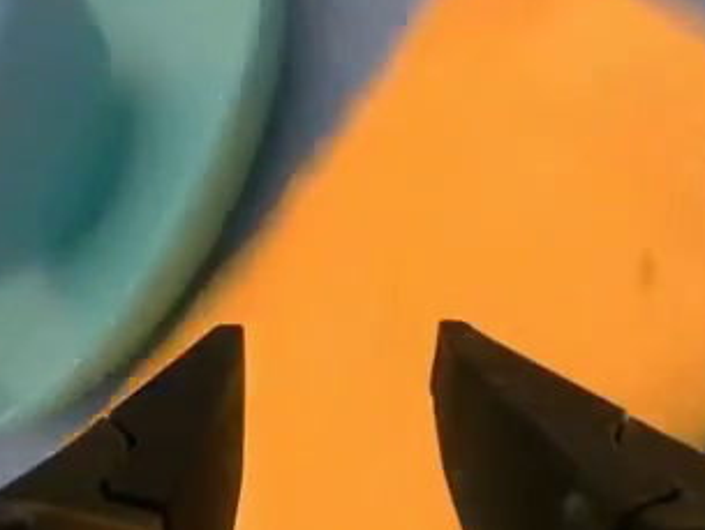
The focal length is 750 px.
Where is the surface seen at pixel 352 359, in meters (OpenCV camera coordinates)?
(-0.001, 0.024, 0.197)

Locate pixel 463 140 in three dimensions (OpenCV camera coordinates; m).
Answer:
(0.028, -0.032, 0.194)

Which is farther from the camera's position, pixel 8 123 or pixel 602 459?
pixel 8 123

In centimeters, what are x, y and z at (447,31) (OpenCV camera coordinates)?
(2.5, -6.4, 20.5)

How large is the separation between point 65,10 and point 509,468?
21.6 cm

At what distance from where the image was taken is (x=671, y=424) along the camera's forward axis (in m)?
0.15

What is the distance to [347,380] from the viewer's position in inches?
7.71

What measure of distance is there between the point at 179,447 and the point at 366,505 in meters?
0.12

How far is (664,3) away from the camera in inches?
7.00

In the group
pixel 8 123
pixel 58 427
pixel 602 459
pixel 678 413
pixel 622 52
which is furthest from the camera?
pixel 58 427

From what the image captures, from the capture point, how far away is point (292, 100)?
0.814 feet

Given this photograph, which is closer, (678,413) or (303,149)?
(678,413)

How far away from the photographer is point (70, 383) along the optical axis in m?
0.23

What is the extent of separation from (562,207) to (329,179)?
0.07 meters

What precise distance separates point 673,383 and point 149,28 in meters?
0.24

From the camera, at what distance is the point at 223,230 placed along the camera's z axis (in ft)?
0.79

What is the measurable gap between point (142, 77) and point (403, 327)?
171 mm

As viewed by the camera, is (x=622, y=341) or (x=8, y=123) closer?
(x=622, y=341)

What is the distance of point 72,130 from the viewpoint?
0.786 feet

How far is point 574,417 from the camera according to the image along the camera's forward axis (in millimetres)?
79

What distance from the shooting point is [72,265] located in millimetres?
288

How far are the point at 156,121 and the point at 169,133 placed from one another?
13 millimetres

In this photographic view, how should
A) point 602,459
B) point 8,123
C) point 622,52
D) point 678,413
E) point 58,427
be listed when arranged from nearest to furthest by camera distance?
point 602,459
point 678,413
point 622,52
point 8,123
point 58,427
